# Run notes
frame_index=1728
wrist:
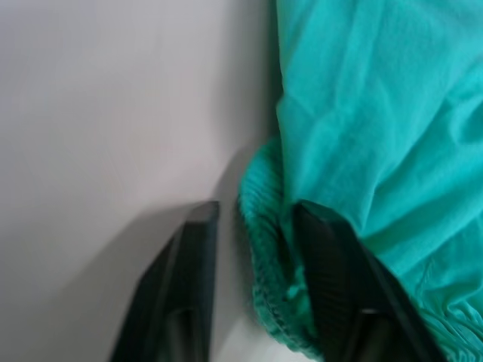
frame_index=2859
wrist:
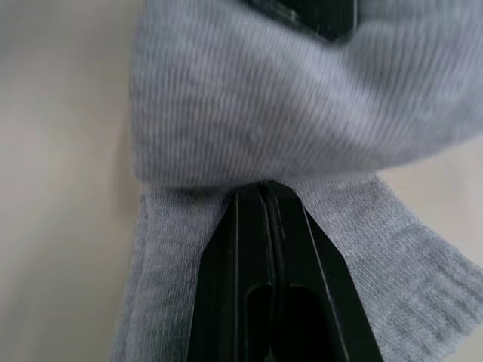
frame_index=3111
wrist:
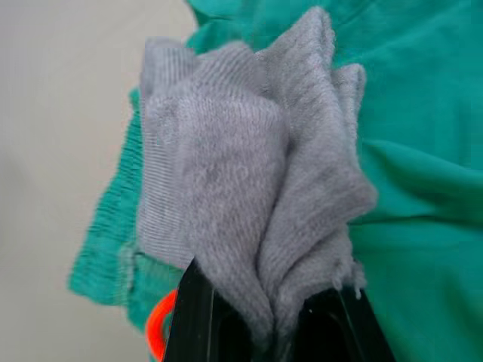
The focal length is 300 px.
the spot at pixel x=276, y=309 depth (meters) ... 0.060
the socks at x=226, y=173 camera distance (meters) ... 0.065
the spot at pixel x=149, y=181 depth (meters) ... 0.101
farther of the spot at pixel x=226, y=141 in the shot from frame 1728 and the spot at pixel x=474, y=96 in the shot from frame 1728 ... spot at pixel x=474, y=96 in the shot from frame 1728
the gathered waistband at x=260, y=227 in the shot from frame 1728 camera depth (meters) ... 0.098
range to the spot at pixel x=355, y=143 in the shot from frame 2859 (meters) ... 0.066
